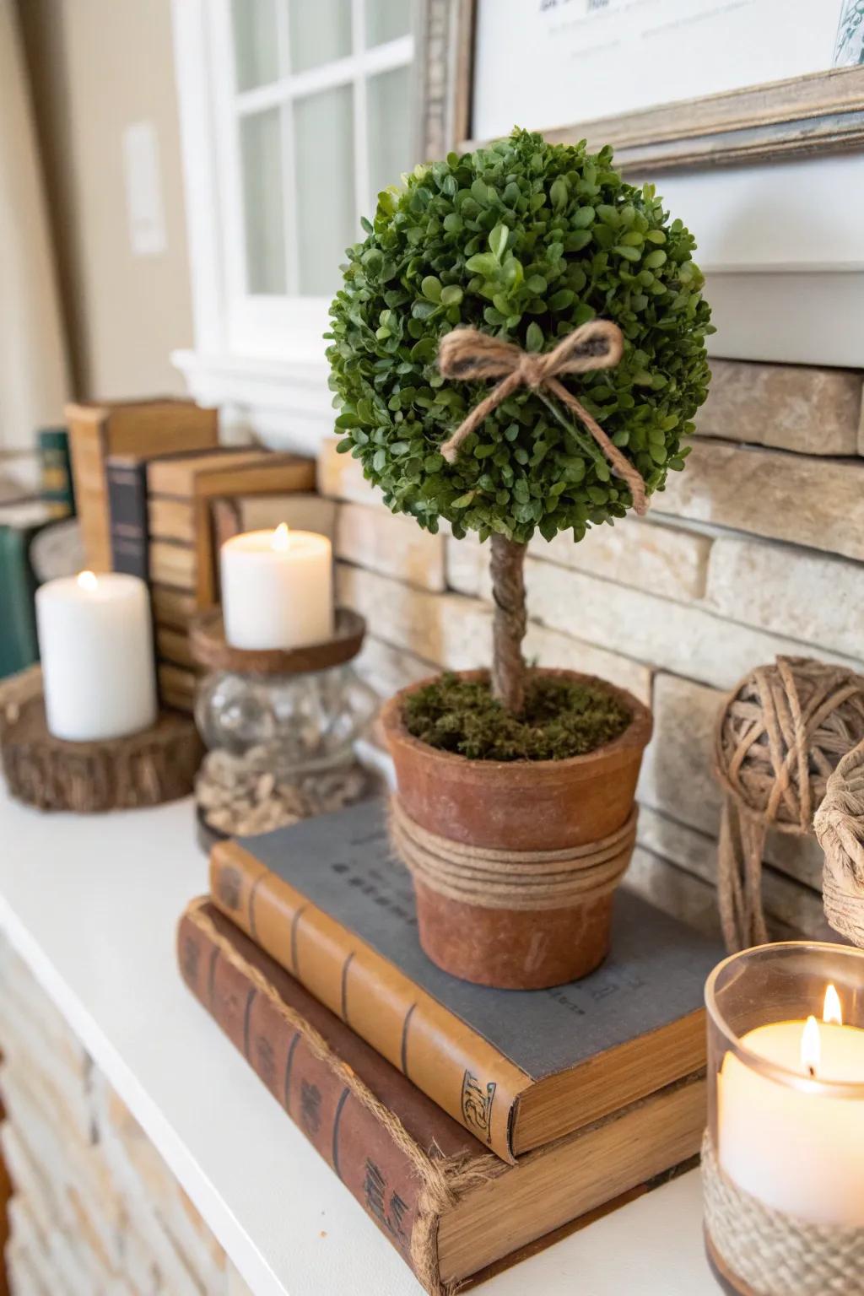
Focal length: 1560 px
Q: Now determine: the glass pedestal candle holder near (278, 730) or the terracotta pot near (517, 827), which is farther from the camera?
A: glass pedestal candle holder
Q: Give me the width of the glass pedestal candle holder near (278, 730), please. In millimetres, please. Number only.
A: 109
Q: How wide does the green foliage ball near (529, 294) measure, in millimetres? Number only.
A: 147
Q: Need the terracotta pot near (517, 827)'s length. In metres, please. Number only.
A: 0.126
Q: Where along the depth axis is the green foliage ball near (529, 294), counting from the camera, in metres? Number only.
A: 0.540
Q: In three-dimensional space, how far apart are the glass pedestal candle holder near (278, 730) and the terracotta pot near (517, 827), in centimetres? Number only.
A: 32.2
